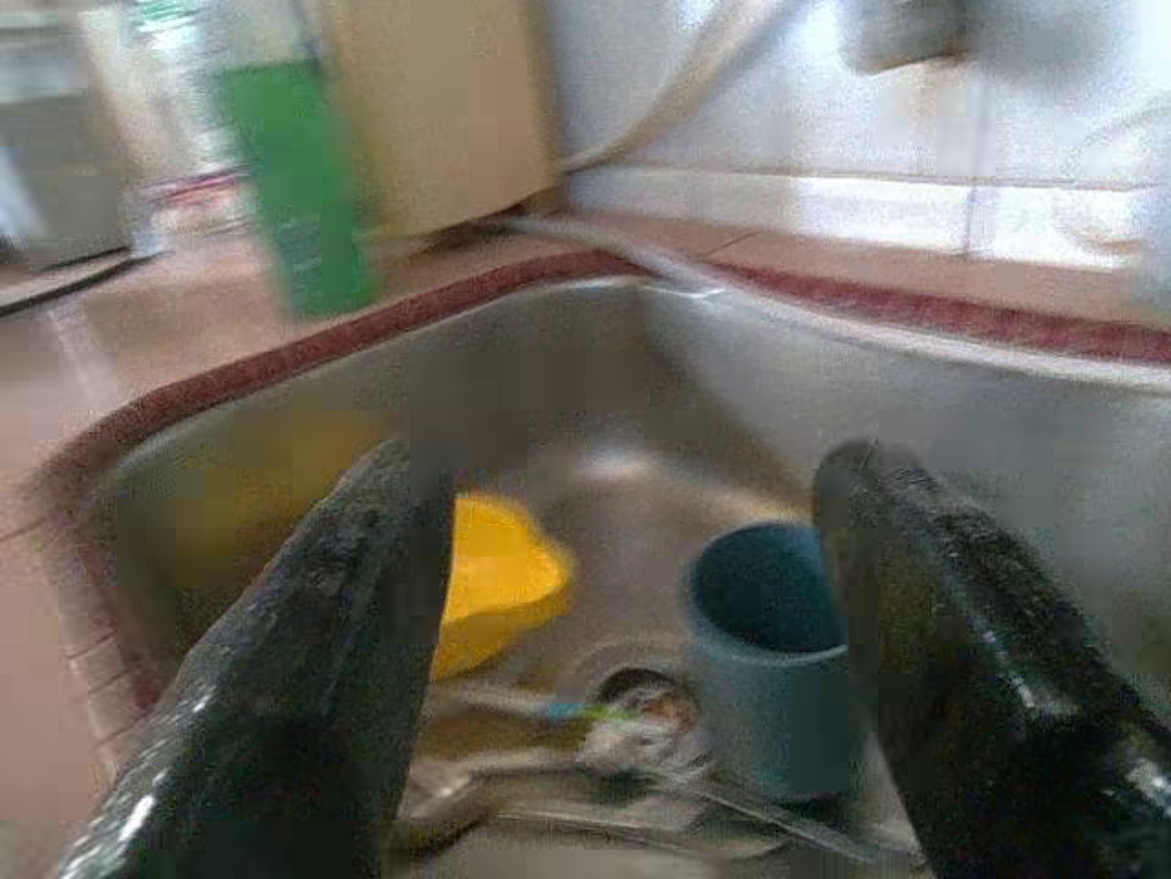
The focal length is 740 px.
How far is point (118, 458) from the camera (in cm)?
32.8
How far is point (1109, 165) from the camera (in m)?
0.322
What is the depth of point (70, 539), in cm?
25.5
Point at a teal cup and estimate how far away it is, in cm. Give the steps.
Location: (771, 581)
Opposite edges: (739, 530), (799, 800)
Size in pixels = sqrt((799 - 739)^2 + (800 - 530)^2) = 277 px
Physical size ≈ 10.7 cm
Distance from the camera = focal length * physical size / size in pixels = 740 * 10.7 / 277 = 28.6 cm
